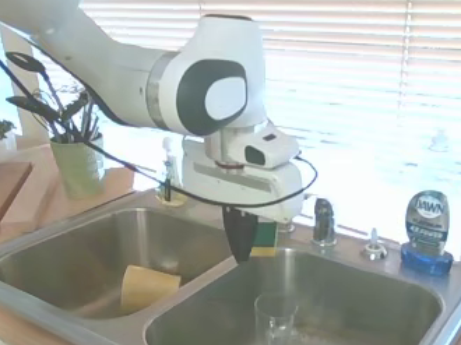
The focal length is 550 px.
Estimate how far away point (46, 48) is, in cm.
56.3
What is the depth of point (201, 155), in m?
0.77
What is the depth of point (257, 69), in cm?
67.4
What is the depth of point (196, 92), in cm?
59.3
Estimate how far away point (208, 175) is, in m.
0.78
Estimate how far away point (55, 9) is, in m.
0.44
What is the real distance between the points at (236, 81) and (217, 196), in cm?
20.0
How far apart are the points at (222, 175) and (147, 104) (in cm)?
17.6
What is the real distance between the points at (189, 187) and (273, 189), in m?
0.17
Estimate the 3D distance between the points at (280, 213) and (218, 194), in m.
0.11
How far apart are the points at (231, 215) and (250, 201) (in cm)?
5.9
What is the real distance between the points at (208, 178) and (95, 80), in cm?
21.2
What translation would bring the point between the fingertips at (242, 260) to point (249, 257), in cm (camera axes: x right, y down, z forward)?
1.1, -0.4, -0.4
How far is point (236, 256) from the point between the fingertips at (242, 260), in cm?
1.5
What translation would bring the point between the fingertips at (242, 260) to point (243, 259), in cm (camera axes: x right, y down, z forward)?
0.3, -0.3, -1.6
